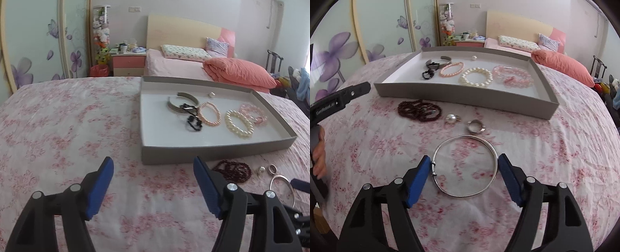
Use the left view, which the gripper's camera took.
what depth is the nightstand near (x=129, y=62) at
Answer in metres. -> 1.751 m
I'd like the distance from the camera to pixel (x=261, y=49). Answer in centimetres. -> 197.9 cm
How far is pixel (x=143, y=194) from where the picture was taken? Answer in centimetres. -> 14.5 cm
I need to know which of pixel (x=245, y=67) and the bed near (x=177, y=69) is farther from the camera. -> The bed near (x=177, y=69)
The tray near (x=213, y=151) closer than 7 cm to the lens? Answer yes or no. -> No
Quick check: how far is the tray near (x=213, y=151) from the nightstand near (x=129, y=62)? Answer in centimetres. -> 185.6 cm
